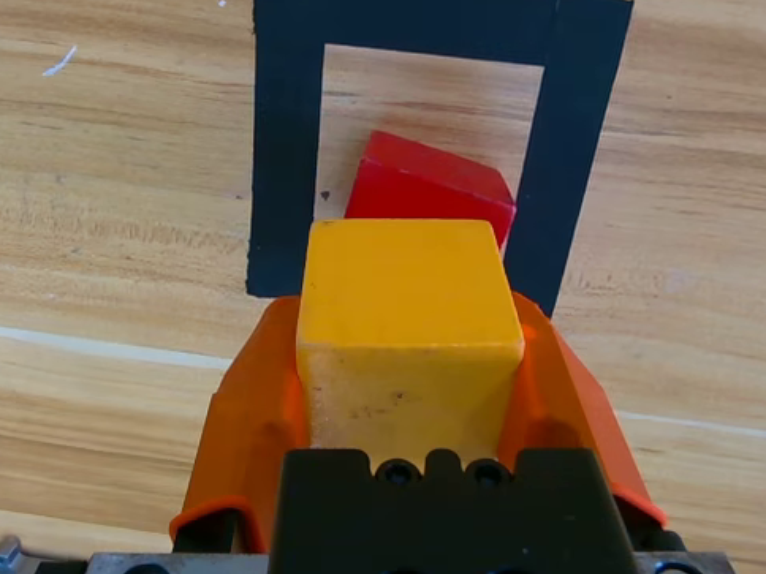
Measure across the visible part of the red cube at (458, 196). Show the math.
Real size ~ 3.9 cm
Endpoints: (357, 172), (515, 210)
Apparent size = sqrt((515 - 357)**2 + (210 - 172)**2) = 163 px
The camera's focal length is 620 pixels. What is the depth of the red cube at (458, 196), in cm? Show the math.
Distance from the camera = focal length * real size / apparent size = 620 * 3.9 / 163 = 14.8 cm
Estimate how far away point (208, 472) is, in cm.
9.6
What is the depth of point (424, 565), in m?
0.068
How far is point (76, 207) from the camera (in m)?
0.203
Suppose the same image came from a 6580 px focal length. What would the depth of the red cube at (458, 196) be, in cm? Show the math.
Distance from the camera = focal length * real size / apparent size = 6580 * 3.9 / 163 = 157.4 cm
